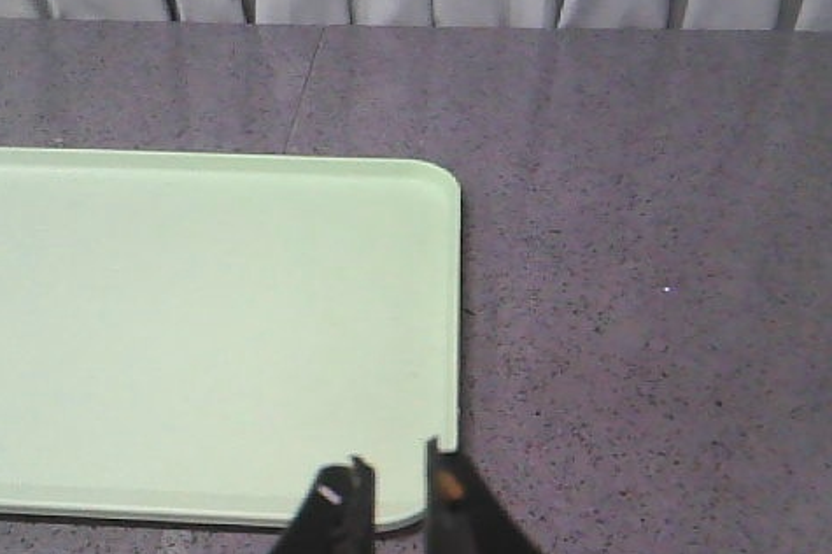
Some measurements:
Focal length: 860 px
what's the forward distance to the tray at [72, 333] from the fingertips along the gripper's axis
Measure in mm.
approximately 293 mm

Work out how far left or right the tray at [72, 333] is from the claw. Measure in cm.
left 16 cm

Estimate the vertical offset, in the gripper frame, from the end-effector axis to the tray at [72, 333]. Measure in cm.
down 10 cm

